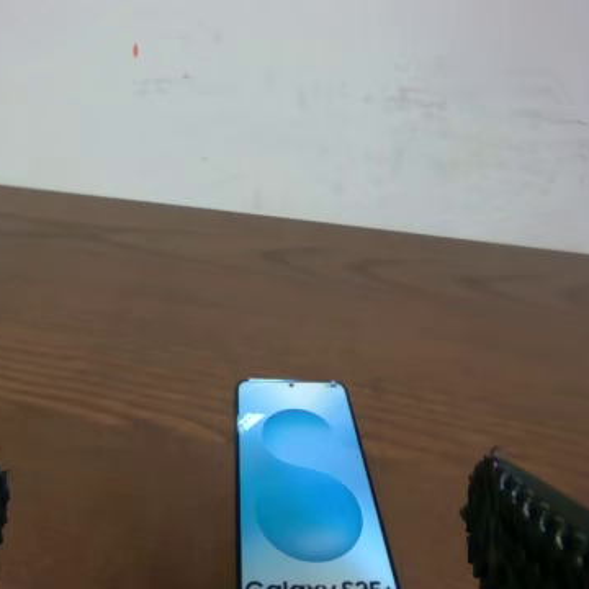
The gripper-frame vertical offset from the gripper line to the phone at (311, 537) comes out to 15 cm down.
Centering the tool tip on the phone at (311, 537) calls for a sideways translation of 4 cm to the right.
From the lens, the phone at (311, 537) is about 27 cm away.
